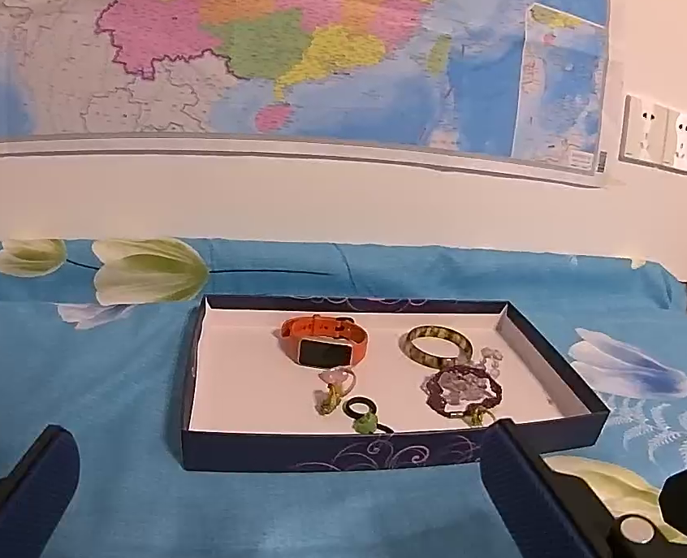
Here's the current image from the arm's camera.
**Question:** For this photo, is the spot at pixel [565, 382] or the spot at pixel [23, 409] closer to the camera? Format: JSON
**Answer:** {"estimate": "spot at pixel [23, 409]"}

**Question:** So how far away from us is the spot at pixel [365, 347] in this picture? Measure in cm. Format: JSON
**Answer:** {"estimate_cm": 40.9}

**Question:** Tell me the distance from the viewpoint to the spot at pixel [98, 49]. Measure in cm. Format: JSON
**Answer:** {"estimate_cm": 41.8}

